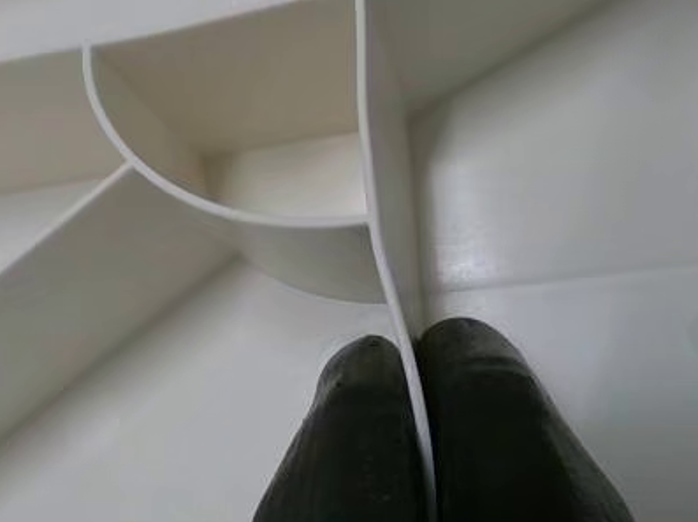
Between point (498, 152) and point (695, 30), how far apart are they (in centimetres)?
3.8

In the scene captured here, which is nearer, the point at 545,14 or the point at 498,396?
the point at 498,396

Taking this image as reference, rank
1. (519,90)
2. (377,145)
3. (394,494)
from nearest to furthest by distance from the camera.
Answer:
(394,494) → (377,145) → (519,90)

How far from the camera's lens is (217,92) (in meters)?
0.12

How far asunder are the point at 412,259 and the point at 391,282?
0.02 meters

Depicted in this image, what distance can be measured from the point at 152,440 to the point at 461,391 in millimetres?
77

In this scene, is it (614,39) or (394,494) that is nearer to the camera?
(394,494)

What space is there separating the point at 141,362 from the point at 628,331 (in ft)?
0.28

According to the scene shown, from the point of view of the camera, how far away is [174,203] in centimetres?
11.4

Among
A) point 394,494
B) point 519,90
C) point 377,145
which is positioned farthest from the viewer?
point 519,90

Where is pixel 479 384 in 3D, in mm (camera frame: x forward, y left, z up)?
(73, -14, -13)

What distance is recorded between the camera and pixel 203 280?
13.4cm

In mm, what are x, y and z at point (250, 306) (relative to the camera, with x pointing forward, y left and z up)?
(131, 18, -9)

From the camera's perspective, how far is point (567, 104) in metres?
0.12

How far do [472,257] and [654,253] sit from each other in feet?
0.09

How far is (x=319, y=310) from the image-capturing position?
0.13 m

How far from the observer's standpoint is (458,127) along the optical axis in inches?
4.98

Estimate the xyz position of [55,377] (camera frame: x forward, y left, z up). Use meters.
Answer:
(0.134, 0.056, -0.022)

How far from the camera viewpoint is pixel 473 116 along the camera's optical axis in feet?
0.41

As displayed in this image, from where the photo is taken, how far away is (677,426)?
0.10 metres

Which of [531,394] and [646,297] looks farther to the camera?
[646,297]

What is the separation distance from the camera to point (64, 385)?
13.7 centimetres

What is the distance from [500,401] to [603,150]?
6.2cm
